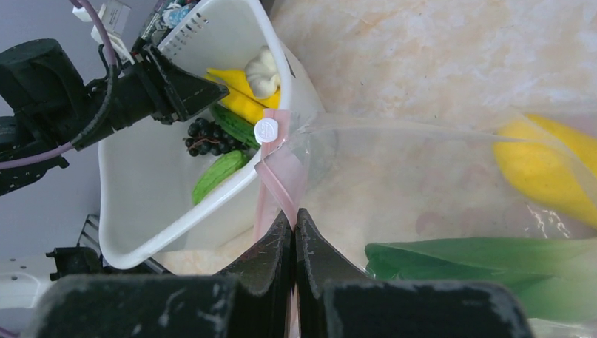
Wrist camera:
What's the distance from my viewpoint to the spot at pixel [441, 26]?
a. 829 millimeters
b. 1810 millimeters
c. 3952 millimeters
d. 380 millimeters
d
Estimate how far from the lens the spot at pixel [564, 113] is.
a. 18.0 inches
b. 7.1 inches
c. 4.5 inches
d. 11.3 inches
d
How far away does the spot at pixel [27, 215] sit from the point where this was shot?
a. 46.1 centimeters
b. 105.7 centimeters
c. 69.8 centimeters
c
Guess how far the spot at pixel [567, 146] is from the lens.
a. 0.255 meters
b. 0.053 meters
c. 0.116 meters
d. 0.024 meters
a
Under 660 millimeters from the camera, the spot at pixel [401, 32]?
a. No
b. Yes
b
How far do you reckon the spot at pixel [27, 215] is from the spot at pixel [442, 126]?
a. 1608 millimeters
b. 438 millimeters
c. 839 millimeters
c
